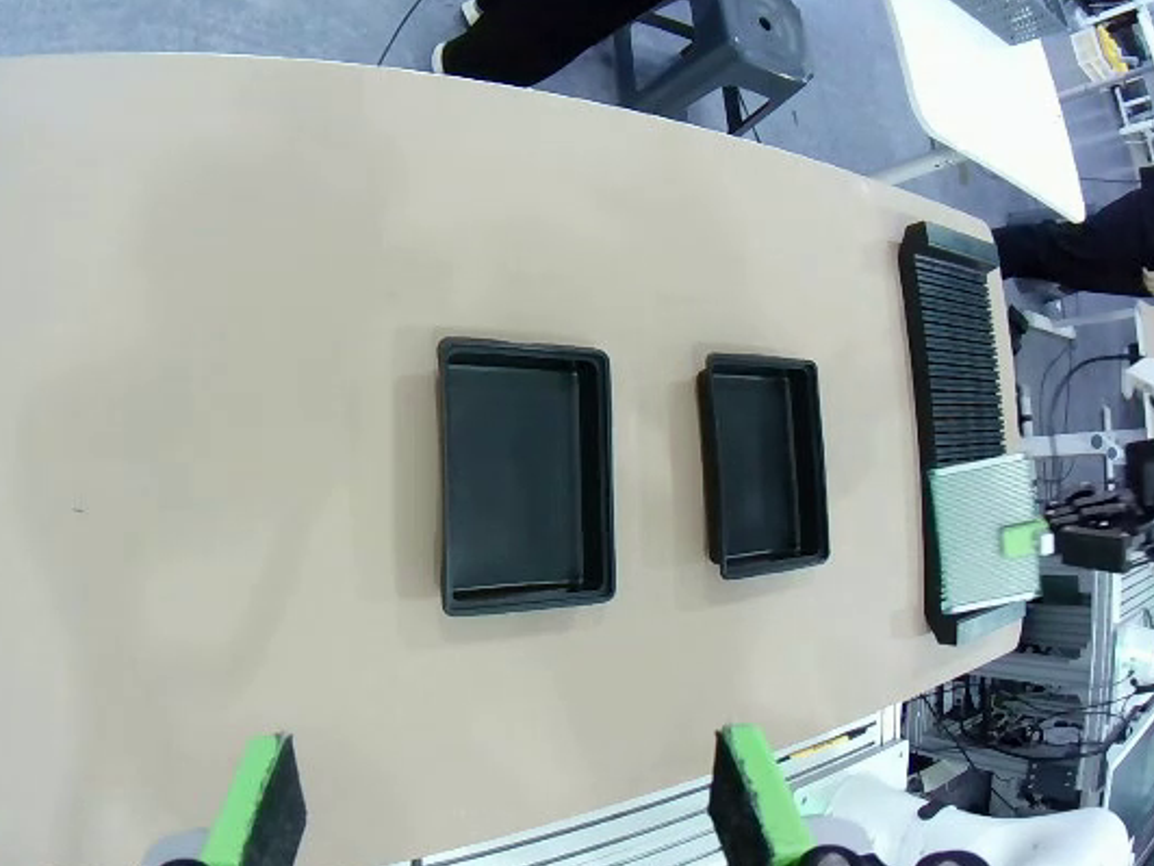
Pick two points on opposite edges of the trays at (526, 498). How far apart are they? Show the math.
Real size ~ 19.0 cm
Endpoints: (524, 344), (528, 611)
Size in the image = sqrt((528 - 524)**2 + (611 - 344)**2) = 267 px
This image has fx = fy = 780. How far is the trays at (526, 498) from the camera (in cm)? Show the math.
Depth = focal length * real size / size in the image = 780 * 19.0 / 267 = 55.5 cm
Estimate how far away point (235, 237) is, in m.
0.487
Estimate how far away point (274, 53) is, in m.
1.304
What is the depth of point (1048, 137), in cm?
104.6
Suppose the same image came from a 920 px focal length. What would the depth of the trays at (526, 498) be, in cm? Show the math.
Depth = focal length * real size / size in the image = 920 * 19.0 / 267 = 65.5 cm
